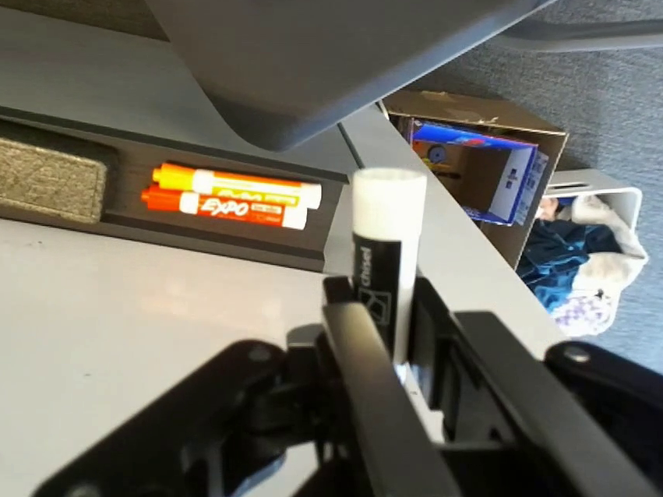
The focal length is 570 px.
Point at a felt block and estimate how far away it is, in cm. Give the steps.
Position in the image: (8, 166)
Edges: (1, 205), (18, 124)
Size in pixels = sqrt((18 - 1)**2 + (205 - 124)**2) = 83 px
Physical size ~ 5.8 cm
Depth = focal length * physical size / size in pixels = 570 * 5.8 / 83 = 39.8 cm
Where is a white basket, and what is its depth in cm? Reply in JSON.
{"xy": [600, 178], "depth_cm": 138.9}
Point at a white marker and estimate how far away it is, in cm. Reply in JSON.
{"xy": [385, 257], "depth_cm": 14.5}
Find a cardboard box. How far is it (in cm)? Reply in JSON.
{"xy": [463, 105], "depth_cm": 121.8}
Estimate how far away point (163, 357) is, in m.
0.322
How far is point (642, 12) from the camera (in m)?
1.275
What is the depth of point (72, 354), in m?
0.309
